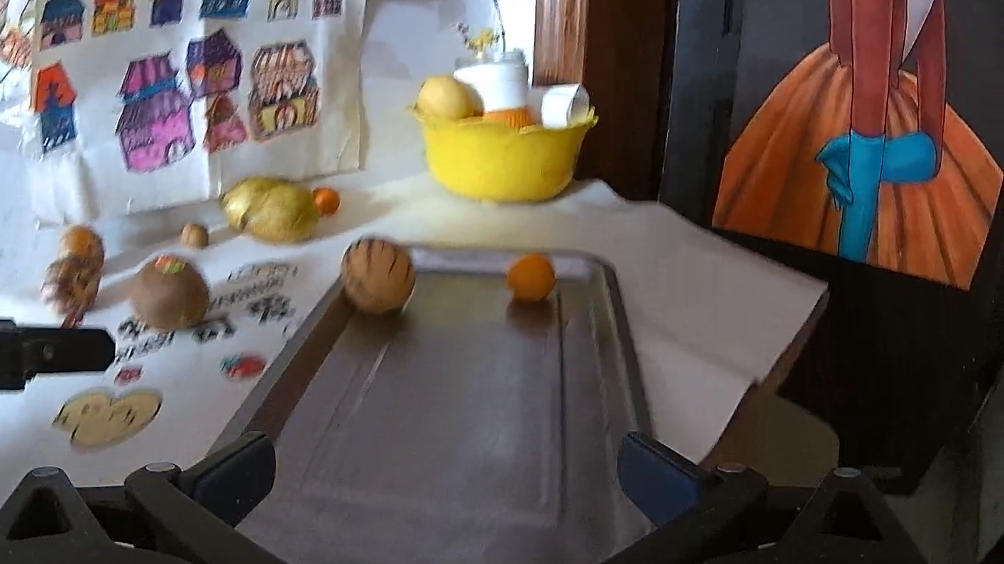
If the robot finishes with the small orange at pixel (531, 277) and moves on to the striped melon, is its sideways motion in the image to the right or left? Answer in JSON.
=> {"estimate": "left"}
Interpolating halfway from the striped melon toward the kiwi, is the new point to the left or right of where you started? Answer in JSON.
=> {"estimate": "left"}
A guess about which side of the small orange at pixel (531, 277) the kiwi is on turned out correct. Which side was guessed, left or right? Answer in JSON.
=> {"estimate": "left"}
